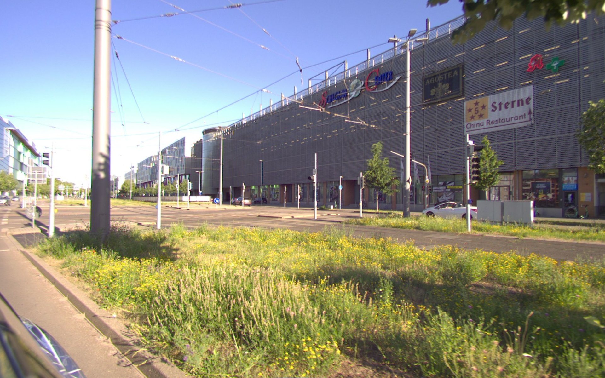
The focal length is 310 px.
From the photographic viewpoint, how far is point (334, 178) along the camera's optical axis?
5641 cm

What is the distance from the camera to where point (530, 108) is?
32.0m

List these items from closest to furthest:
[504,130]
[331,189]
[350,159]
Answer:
[504,130] → [350,159] → [331,189]

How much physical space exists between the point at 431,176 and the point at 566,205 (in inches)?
517

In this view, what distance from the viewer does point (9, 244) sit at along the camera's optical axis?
10397mm

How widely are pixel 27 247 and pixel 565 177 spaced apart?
39557 millimetres

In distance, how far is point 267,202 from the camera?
7717 cm

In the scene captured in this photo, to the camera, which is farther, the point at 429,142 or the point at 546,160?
the point at 429,142

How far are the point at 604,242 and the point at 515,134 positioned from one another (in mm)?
25849

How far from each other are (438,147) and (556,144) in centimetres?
1232

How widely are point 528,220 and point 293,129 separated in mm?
55616

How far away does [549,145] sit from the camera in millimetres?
30881

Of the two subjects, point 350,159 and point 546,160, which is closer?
point 546,160

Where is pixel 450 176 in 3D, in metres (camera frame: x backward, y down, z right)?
(-39.58, -1.37, 19.17)

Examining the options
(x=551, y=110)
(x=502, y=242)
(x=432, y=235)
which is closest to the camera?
(x=502, y=242)

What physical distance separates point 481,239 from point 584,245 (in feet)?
10.4

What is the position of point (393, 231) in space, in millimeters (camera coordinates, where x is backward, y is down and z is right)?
(-15424, 2088, 4700)

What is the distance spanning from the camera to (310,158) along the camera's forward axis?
2464 inches

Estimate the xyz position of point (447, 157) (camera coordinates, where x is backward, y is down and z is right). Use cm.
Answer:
(-3976, -378, 1890)

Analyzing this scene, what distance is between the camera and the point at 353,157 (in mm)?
53361

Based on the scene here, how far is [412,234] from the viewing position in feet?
47.0

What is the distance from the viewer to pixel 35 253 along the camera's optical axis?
26.2 ft

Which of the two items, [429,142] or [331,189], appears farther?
[331,189]
